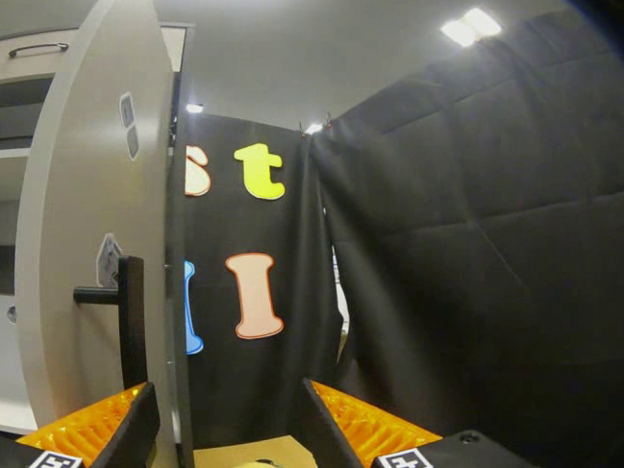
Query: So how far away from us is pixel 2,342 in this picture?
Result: 323 mm.
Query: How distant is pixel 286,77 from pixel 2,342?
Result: 1763 mm.
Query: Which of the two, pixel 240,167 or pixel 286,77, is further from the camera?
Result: Pixel 286,77.
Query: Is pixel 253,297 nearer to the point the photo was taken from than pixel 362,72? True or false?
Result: True.
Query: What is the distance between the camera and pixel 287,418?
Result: 835 mm.
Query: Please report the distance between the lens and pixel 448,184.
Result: 755 mm.
